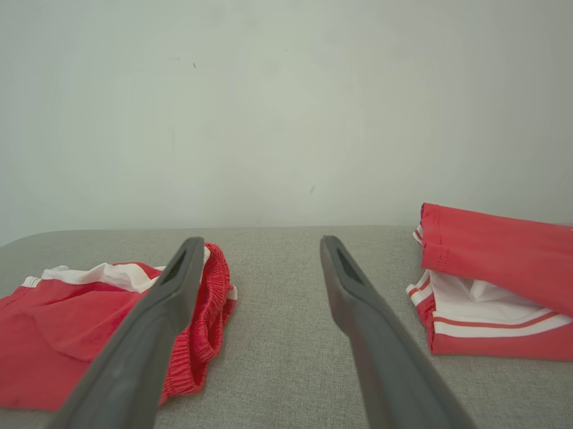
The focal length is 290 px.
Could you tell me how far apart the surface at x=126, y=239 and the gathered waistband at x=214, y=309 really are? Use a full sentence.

Taking depth into account, the surface at x=126, y=239 and the gathered waistband at x=214, y=309 are 296 millimetres apart.

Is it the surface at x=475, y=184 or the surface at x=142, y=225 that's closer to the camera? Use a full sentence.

Of the surface at x=475, y=184 and the surface at x=142, y=225, the camera is closer to the surface at x=475, y=184.

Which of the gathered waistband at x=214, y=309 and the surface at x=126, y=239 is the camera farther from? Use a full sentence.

From the camera's viewpoint, the farther of the gathered waistband at x=214, y=309 and the surface at x=126, y=239 is the surface at x=126, y=239.

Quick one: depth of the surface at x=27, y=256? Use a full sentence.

The image puts the surface at x=27, y=256 at a depth of 441 millimetres.

